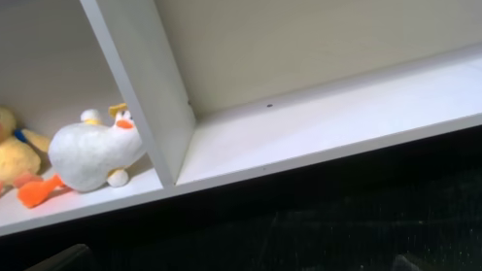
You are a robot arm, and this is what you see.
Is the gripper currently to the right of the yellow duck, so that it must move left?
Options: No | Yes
Yes

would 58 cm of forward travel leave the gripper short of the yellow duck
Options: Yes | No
No

